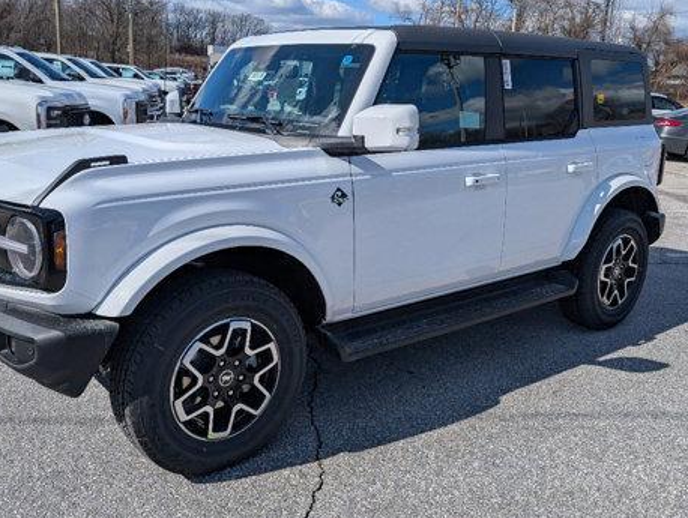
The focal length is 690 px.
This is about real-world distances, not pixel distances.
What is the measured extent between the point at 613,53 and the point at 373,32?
217 cm

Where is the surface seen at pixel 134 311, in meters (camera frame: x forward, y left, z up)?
(2.76, 0.85, -0.21)

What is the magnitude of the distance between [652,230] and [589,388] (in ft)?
5.60

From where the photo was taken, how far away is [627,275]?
16.6 feet

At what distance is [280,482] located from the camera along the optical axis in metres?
3.01

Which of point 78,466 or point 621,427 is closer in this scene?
point 78,466

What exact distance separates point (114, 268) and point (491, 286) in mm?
2439

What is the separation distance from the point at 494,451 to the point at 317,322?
103cm

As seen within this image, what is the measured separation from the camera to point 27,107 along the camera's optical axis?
27.8 ft

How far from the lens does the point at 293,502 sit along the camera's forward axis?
114 inches

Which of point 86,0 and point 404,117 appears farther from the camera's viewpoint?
point 86,0

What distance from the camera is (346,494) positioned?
2950 mm

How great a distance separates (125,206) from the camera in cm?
257

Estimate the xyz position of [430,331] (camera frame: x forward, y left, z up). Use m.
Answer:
(3.63, -0.44, -0.37)

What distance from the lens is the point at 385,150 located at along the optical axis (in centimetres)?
324

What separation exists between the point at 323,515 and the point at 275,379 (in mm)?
631

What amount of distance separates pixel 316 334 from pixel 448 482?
3.02ft

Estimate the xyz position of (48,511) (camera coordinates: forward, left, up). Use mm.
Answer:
(2699, 1159, -990)

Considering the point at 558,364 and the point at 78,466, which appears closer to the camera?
the point at 78,466

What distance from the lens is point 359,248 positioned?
10.9 ft

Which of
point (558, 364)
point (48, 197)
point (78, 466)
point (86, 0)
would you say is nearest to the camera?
point (48, 197)

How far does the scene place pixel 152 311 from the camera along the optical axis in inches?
108

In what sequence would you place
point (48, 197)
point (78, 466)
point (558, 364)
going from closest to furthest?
point (48, 197) → point (78, 466) → point (558, 364)
